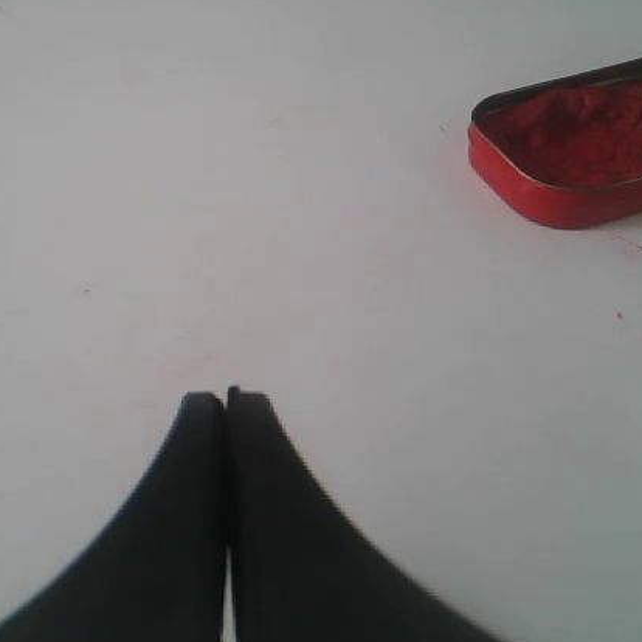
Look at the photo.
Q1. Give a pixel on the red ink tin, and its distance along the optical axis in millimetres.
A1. (x=597, y=140), 413 mm

